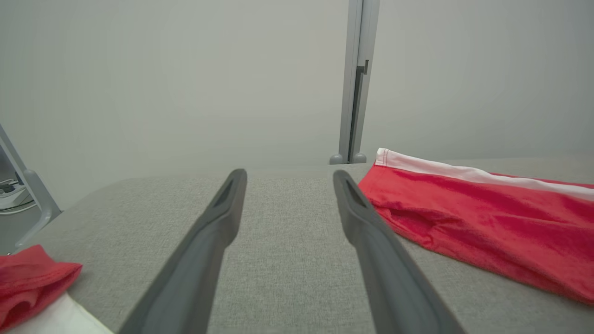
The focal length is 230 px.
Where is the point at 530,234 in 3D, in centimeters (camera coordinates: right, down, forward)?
(21.7, 6.8, 20.0)

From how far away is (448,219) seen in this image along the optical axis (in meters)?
0.22

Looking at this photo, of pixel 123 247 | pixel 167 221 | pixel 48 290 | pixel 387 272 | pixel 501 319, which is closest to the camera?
pixel 387 272

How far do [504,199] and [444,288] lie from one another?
134 mm

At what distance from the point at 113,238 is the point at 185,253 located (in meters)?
0.27

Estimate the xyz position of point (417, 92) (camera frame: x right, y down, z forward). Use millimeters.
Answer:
(320, -180, 594)

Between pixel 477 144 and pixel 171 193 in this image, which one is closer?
pixel 171 193

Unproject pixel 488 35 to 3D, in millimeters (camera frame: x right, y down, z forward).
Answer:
(467, -304, 526)

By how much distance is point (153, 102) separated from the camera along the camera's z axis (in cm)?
58.5

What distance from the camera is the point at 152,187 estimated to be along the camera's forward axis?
1.190 feet

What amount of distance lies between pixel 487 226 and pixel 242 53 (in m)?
0.56

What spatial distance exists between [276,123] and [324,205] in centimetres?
38.6

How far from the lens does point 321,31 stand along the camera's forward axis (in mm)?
522

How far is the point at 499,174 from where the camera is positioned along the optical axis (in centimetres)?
33.5

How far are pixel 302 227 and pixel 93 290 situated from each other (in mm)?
204

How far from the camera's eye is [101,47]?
517 mm

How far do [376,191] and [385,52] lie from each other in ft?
1.35

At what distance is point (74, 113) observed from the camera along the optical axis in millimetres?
589

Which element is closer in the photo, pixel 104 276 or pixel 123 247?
pixel 104 276

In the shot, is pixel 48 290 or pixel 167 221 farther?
pixel 167 221

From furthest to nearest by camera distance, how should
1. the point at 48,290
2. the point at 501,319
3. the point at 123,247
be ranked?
the point at 123,247 > the point at 48,290 > the point at 501,319

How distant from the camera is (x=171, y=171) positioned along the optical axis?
2.253 feet

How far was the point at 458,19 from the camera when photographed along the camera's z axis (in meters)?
0.51
